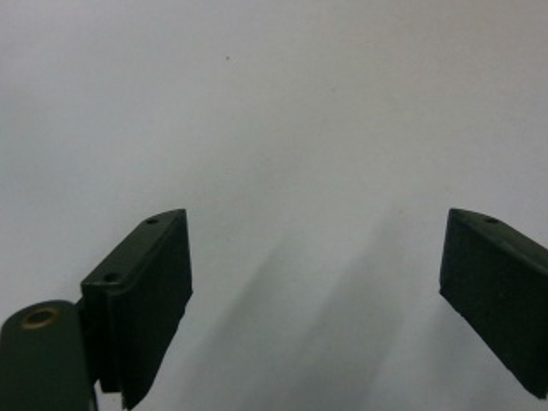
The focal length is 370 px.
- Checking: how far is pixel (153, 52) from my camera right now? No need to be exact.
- About 8 inches from the camera.
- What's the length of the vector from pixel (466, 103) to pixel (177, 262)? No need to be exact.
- It comes to 6 inches.
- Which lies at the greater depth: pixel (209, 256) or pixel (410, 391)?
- Probably pixel (209, 256).
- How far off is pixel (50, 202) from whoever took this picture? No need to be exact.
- The camera is 6 inches from pixel (50, 202).
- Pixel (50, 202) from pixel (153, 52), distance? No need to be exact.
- Straight line: 4 inches.
